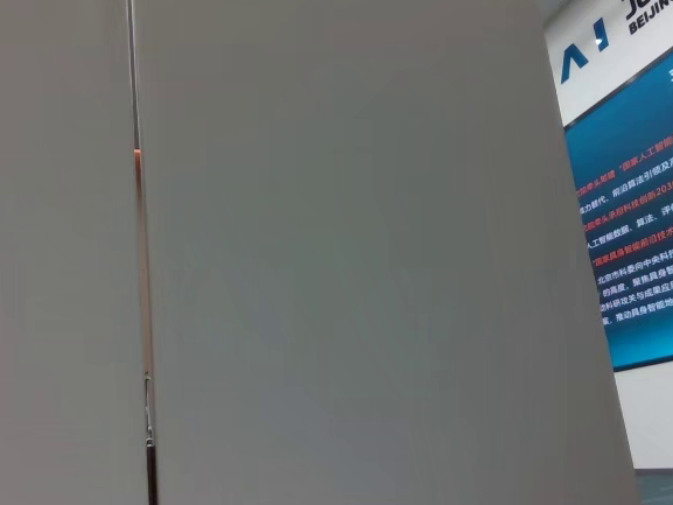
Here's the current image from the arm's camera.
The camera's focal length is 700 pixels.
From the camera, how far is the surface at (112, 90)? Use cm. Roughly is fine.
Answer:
Approx. 49 centimeters.
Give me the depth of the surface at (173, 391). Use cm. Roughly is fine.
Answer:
Approx. 45 centimeters.
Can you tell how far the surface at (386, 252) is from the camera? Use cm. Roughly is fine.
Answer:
Approx. 55 centimeters.
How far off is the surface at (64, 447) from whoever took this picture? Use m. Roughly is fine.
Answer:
Approx. 0.42 meters.
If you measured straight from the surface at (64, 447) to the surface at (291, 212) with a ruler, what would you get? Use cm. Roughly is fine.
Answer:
Approx. 22 centimeters.
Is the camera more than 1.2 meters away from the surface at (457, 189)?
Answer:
Nope.
